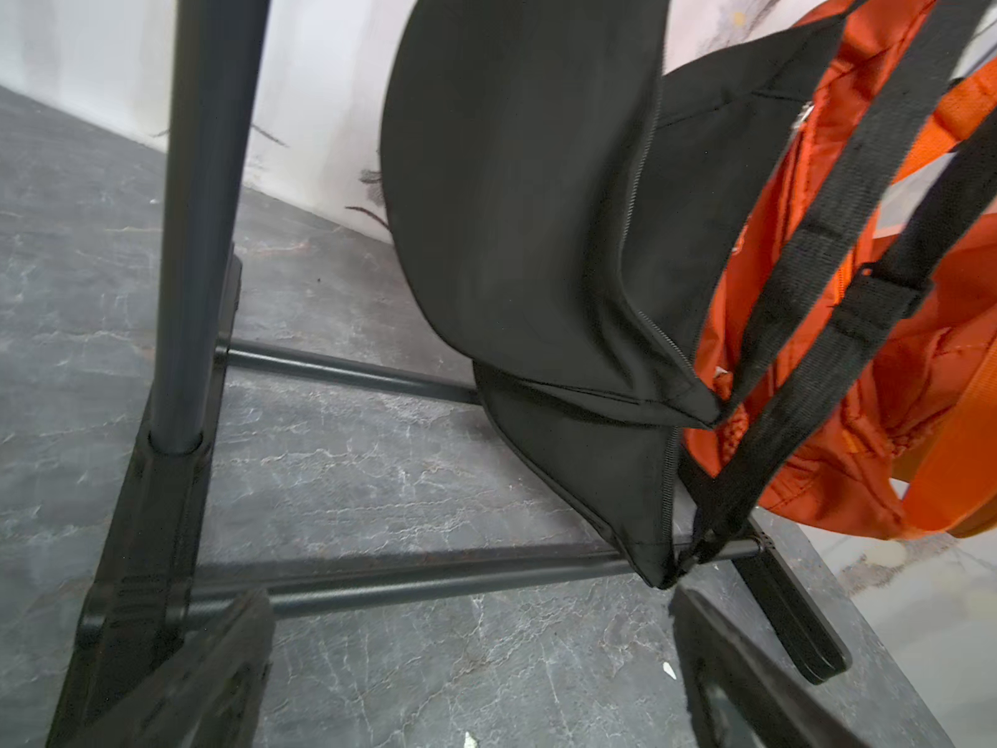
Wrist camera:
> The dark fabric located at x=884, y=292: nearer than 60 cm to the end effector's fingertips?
yes
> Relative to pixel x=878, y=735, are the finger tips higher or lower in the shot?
higher
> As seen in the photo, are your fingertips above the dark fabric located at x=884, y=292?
no
